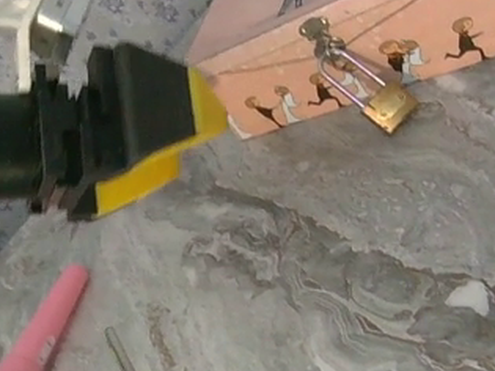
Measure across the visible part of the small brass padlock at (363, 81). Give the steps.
Real span ~ 9.5 cm
Opposite edges: (301, 25), (404, 119)
Apparent span = sqrt((404 - 301)**2 + (119 - 25)**2) = 139 px
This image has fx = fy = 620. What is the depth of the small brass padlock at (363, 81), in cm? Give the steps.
Distance = focal length * real span / apparent span = 620 * 9.5 / 139 = 42.4 cm
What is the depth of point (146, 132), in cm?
25.0
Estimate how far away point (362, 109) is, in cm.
41.6
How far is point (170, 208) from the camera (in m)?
0.532
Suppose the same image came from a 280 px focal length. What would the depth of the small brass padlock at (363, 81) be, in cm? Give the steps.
Distance = focal length * real span / apparent span = 280 * 9.5 / 139 = 19.1 cm
